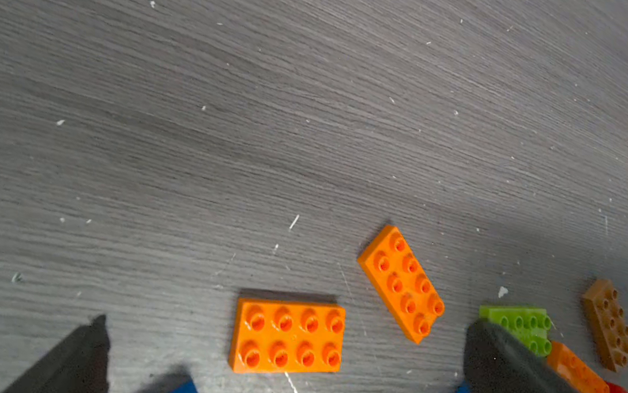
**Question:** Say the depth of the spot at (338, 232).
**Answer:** Roughly 246 mm from the viewpoint.

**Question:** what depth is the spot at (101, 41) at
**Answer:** The camera is 174 mm from the spot at (101, 41).

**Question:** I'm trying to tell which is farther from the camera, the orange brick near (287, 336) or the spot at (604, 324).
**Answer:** The spot at (604, 324), by depth.

